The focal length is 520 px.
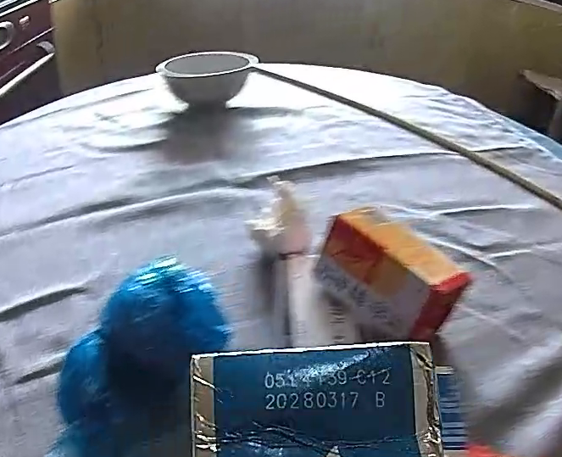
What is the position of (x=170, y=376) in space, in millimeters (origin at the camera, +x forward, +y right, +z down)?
(256, -57, 74)

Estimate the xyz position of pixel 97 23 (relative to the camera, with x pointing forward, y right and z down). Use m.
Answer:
(1.512, -0.577, -0.688)

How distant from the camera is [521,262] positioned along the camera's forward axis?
1.297 feet

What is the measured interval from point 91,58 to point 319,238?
1.368 m

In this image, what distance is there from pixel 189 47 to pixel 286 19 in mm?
302

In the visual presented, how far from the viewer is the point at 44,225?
428mm

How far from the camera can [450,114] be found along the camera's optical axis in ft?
2.209

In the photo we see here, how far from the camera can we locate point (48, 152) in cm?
56.3

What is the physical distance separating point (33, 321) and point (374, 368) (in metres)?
0.289

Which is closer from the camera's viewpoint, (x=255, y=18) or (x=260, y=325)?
(x=260, y=325)

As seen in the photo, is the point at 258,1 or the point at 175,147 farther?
the point at 258,1

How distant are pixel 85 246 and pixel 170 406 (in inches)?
7.18

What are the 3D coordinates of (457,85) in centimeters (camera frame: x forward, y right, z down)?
(163.0, 55.6, -50.5)

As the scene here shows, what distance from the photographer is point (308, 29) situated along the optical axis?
1.559 meters

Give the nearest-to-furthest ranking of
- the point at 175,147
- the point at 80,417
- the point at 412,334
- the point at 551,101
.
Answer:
the point at 80,417
the point at 412,334
the point at 175,147
the point at 551,101

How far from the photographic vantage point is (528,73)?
153.9cm

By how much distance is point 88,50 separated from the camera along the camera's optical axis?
4.778 ft

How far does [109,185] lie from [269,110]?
0.238m

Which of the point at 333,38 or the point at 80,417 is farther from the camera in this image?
the point at 333,38

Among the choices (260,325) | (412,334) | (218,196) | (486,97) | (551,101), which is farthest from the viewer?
(486,97)

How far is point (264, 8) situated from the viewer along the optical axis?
1.526 meters

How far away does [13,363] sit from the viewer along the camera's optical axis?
0.970 feet

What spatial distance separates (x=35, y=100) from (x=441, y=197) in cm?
96.1
